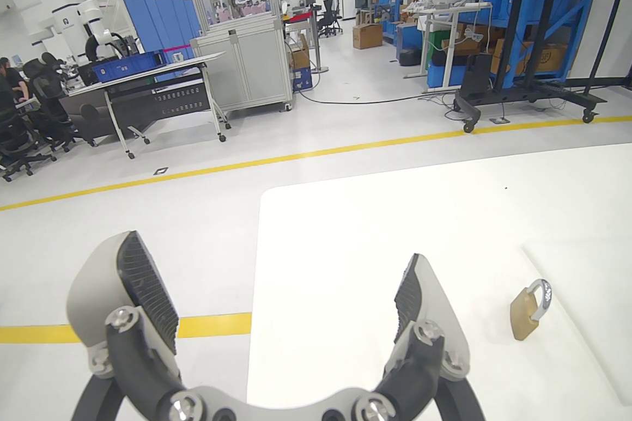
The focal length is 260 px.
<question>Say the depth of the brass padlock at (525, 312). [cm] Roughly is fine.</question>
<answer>25cm</answer>
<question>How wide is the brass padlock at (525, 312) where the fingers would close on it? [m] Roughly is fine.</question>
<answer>0.03m</answer>
